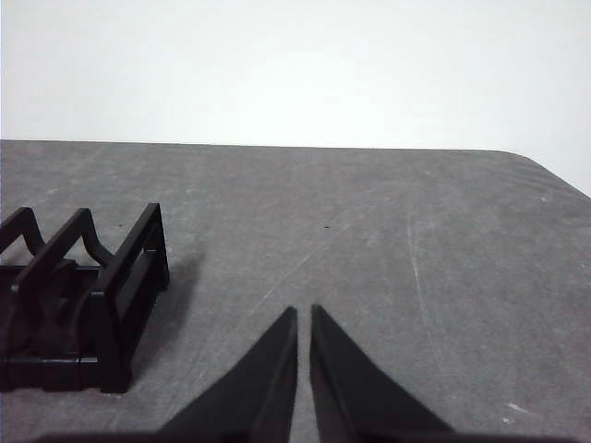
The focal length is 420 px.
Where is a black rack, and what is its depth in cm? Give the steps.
Location: (72, 318)
Opposite edges: (84, 209), (84, 388)
Size in pixels = 388 - 209 = 179 px
Physical size ≈ 13.0 cm
Distance = focal length · physical size / size in pixels = 420 · 13.0 / 179 = 30.5 cm
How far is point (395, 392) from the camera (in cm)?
7.6
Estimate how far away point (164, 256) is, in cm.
34.9
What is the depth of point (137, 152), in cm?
66.1
